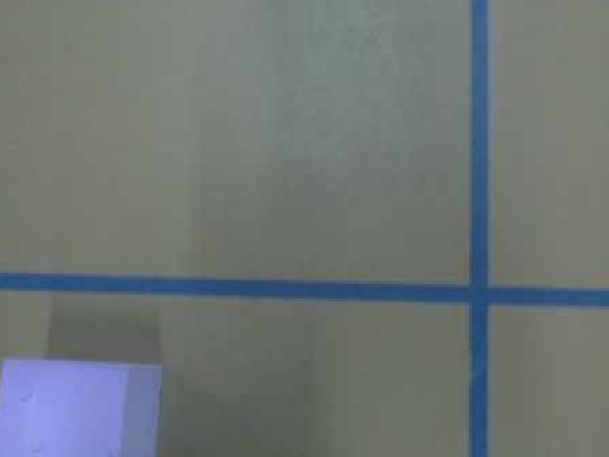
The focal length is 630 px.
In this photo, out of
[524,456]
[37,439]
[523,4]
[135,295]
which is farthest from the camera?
[523,4]

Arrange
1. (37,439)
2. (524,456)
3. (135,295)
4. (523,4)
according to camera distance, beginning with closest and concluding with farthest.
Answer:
(37,439), (524,456), (135,295), (523,4)

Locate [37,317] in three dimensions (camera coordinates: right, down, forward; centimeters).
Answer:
(-15.4, 5.1, 36.3)

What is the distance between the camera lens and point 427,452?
338 millimetres

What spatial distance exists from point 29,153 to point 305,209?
170mm

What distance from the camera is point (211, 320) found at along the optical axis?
358 mm

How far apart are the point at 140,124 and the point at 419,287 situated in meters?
0.191

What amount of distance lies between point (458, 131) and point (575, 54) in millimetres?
84

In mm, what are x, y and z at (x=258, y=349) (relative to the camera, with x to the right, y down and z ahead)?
(-26, 68, 353)

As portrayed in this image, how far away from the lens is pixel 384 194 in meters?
0.368

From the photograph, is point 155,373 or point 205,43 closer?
point 155,373

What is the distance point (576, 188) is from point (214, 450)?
0.826ft

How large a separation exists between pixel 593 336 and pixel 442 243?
9.6 centimetres

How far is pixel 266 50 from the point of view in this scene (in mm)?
389

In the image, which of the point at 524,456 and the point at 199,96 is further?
the point at 199,96

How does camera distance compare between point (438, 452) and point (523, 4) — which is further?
point (523, 4)

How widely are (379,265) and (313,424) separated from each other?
0.314ft

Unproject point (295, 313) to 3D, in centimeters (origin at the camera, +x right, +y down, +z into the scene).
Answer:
(-0.5, 4.8, 35.6)

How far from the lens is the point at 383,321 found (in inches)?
13.91

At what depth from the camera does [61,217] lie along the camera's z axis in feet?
1.227

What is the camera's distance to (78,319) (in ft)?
1.187

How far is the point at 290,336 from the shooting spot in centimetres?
35.4

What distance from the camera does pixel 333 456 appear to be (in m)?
0.340
